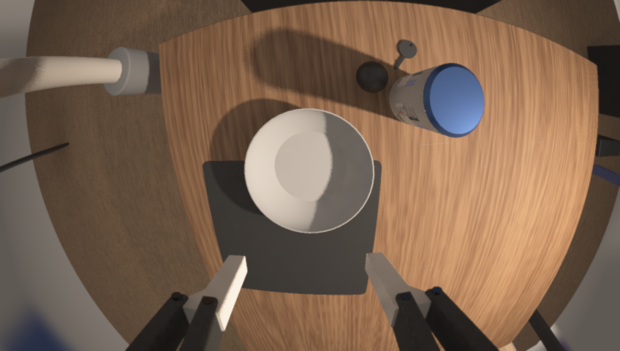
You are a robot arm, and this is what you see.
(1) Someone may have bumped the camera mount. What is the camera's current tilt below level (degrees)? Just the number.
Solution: 72
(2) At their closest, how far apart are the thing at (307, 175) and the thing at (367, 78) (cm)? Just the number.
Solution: 4.6
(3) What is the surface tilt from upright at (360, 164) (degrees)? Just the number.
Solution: 48
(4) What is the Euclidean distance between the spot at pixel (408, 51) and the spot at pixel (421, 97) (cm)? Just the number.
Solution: 13.3
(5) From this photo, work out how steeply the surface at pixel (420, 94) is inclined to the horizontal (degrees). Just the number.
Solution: 89
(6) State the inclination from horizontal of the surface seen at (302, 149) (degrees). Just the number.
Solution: 0
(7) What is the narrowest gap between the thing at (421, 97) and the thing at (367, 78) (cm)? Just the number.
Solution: 1.1
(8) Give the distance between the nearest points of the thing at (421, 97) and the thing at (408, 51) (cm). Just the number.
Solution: 1.3
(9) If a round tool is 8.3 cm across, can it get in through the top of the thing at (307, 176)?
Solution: yes
